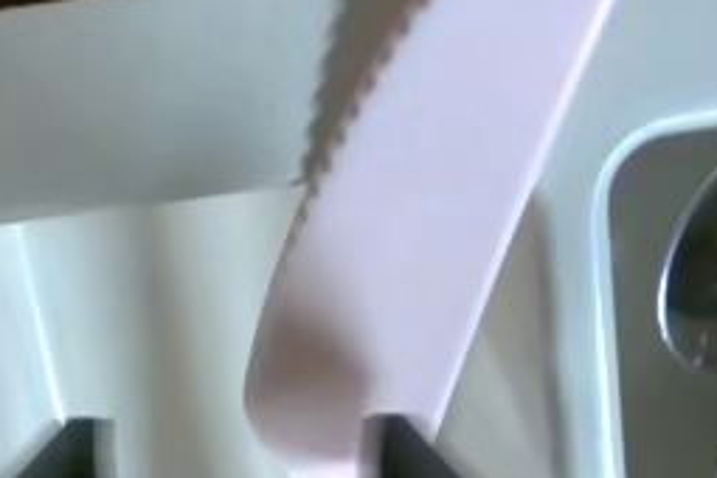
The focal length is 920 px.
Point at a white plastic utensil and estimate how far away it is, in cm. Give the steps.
Location: (425, 170)
Endpoints: (317, 168), (507, 244)
Span in the image = √((507 − 317)² + (244 − 168)²) = 205 px
Real span ≈ 1.9 cm
Distance = focal length × real span / span in the image = 920 × 1.9 / 205 = 8.5 cm
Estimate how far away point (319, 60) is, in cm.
8.3
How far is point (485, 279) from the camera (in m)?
0.086
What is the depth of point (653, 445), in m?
0.136
